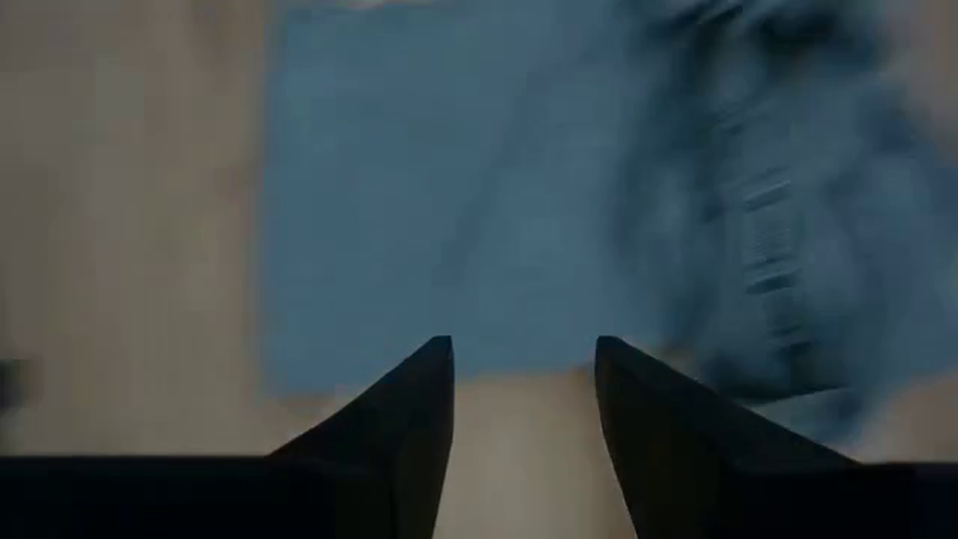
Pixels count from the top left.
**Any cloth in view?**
yes

